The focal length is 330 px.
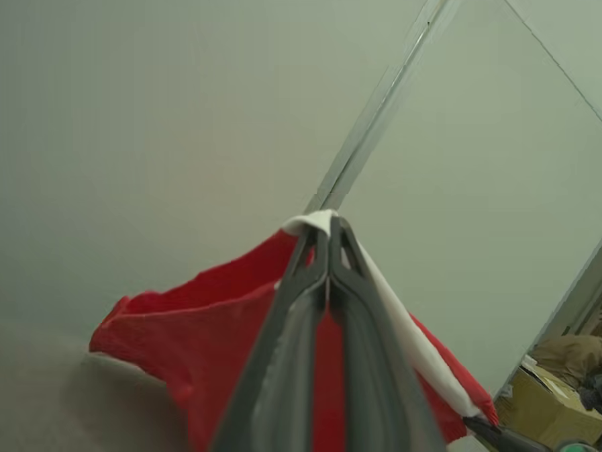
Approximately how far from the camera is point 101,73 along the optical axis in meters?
0.452

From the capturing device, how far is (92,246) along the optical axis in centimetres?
54.6

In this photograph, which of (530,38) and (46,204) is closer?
(46,204)

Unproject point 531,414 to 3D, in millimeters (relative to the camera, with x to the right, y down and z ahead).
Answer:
(754, 617, 1037)

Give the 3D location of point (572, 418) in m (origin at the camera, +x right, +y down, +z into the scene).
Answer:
(0.857, 0.611, 0.984)

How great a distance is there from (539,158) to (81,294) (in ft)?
3.405

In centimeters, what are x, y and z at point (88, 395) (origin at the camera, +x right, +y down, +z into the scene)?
(-19.3, 15.4, 30.5)

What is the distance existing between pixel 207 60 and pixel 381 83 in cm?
32.5

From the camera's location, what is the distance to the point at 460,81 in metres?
0.652

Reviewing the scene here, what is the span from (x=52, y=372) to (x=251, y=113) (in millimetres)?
438

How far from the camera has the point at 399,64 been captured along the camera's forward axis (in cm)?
61.4

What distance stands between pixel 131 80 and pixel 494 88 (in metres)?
0.704

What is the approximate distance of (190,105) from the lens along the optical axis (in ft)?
1.699

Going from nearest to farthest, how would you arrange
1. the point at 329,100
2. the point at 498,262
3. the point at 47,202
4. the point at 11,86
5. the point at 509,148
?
the point at 11,86, the point at 47,202, the point at 329,100, the point at 509,148, the point at 498,262

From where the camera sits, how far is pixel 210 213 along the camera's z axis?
1.994 ft

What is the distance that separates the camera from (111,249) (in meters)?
0.561

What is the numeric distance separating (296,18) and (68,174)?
1.410 feet

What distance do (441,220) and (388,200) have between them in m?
0.166

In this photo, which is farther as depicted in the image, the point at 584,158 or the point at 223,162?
the point at 584,158

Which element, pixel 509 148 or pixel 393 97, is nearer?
pixel 393 97

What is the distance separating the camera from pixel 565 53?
68.6 centimetres

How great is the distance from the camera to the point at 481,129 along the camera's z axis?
2.334 feet

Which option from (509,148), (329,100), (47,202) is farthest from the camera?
(509,148)
